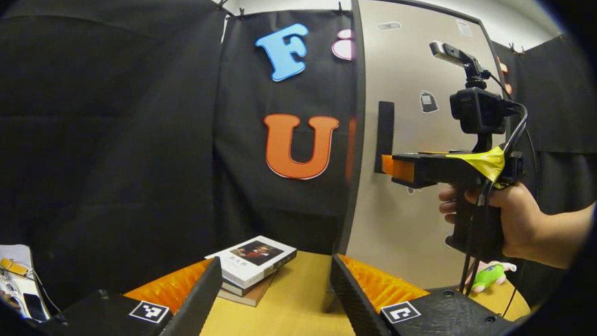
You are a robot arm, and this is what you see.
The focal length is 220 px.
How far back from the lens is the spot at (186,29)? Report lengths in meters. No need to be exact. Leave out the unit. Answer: 0.66
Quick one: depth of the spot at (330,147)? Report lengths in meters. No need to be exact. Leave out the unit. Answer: 0.87
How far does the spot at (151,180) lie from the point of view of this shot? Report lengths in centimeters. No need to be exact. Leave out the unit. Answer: 64
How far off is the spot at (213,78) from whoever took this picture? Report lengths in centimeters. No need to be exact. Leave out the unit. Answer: 87
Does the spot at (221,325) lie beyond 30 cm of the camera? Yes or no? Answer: Yes
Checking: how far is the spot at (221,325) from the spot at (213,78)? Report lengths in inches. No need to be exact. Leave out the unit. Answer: 41
